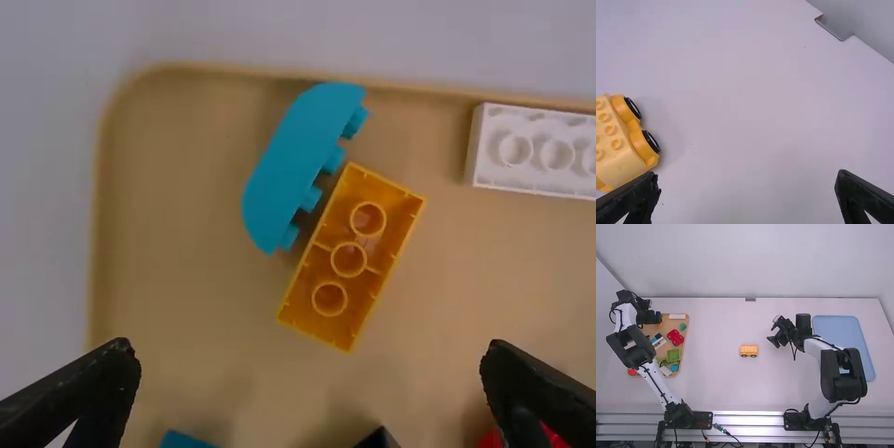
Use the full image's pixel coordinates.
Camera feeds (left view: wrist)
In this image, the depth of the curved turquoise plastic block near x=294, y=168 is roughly 12.4 cm.
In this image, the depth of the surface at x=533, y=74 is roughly 14.8 cm.
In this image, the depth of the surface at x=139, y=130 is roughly 15.4 cm.
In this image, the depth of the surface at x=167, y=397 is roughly 16.6 cm.
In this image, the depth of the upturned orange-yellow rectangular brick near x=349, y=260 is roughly 13.8 cm.
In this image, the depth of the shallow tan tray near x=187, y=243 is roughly 15.8 cm.
